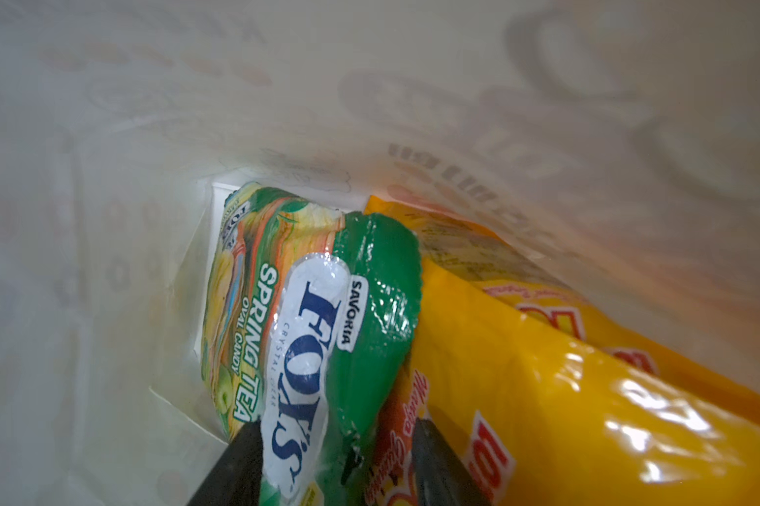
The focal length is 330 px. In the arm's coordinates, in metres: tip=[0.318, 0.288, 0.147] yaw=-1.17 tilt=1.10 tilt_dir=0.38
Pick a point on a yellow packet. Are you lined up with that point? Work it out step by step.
Yellow packet: pixel (577, 440)
Spot straight below the gripper: (330, 451)
Offset right in the image ~ 0.051 m
Offset up in the image ~ -0.004 m
Image right, in the arm's axes = (cos(yaw), sin(yaw)) = (cos(-1.17), sin(-1.17)) = (0.390, -0.921)
Image up, in the arm's axes = (-sin(yaw), cos(yaw)) = (0.921, 0.390)
Move = offset right * image right + offset up * image up = 0.051 * (0.390, -0.921) + (-0.004) * (0.921, 0.390) = (0.016, -0.049) m
Target = tip + move = (0.318, 0.288) + (0.016, -0.049) = (0.334, 0.239) m
Distance to move = sqrt(0.016**2 + (-0.049)**2) = 0.052 m
Lined up (within 0.02 m)? 0.052 >= 0.02, so no
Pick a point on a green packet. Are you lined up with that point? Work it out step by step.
Green packet: pixel (315, 280)
Spot straight below the gripper: (330, 451)
Offset right in the image ~ -0.006 m
Offset up in the image ~ 0.047 m
Image right, in the arm's axes = (cos(yaw), sin(yaw)) = (cos(-1.17), sin(-1.17)) = (0.390, -0.921)
Image up, in the arm's axes = (-sin(yaw), cos(yaw)) = (0.921, 0.390)
Move = offset right * image right + offset up * image up = -0.006 * (0.390, -0.921) + 0.047 * (0.921, 0.390) = (0.041, 0.024) m
Target = tip + move = (0.318, 0.288) + (0.041, 0.024) = (0.359, 0.312) m
Distance to move = sqrt(0.041**2 + 0.024**2) = 0.048 m
Lined up (within 0.02 m)? 0.048 >= 0.02, so no
